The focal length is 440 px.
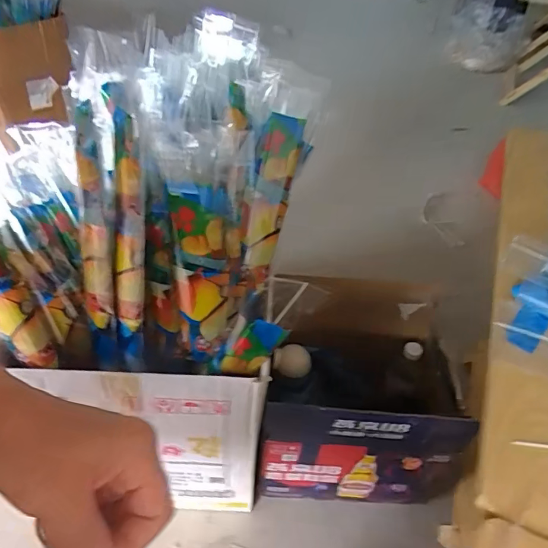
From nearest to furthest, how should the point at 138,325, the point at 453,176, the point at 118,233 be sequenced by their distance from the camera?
the point at 118,233 < the point at 138,325 < the point at 453,176

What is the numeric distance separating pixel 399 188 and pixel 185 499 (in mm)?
1366

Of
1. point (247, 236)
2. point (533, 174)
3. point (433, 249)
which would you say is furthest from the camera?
point (433, 249)

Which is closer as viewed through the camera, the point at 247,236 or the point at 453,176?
the point at 247,236

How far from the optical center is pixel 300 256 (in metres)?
1.056

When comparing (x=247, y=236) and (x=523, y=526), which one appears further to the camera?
(x=247, y=236)

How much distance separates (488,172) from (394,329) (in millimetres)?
972

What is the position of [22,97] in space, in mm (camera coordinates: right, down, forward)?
(-857, -602, 1497)

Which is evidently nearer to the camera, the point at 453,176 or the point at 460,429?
the point at 460,429

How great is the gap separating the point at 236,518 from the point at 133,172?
0.651 metres

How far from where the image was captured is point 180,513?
0.780 meters

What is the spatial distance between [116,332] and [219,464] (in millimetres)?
271

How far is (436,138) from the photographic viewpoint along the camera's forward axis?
1600 mm

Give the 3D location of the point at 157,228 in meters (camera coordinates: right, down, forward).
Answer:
(-0.133, -0.052, 0.496)

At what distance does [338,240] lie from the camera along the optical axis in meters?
1.197

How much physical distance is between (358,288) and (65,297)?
471 mm

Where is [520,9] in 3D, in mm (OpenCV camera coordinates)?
(1263, -1354, 2227)

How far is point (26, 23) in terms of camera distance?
1.368 meters

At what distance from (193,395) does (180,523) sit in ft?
1.285

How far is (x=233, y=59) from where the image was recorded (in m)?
0.727

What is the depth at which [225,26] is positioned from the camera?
71.6 centimetres

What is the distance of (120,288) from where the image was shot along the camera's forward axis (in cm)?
50.1

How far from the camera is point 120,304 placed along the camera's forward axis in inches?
20.16
